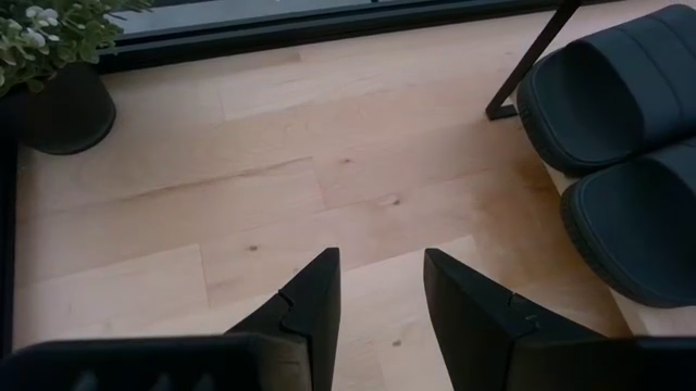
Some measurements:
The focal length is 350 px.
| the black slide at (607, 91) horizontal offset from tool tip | Right: 6 inches |
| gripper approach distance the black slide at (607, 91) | 6 inches |
